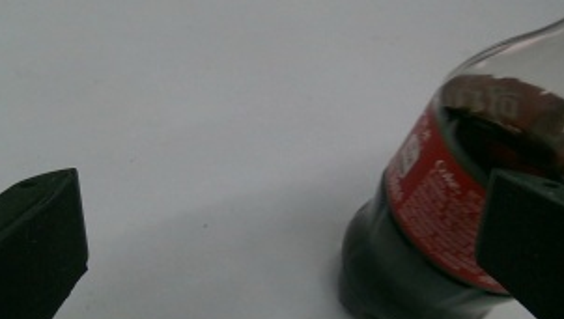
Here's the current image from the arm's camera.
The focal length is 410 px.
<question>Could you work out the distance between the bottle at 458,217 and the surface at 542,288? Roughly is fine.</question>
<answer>Around 4 cm.</answer>
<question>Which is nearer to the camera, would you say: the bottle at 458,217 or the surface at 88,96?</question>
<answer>The bottle at 458,217.</answer>
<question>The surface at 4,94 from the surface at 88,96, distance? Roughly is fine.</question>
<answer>Around 4 cm.</answer>
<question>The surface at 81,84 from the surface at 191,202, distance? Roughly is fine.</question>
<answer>Around 10 cm.</answer>
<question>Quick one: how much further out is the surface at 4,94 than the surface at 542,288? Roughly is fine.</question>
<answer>Around 13 cm.</answer>
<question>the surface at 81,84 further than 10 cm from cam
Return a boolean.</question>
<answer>True</answer>
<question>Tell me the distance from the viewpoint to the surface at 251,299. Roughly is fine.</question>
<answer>Around 17 cm.</answer>
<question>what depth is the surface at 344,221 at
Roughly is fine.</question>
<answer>Around 21 cm.</answer>
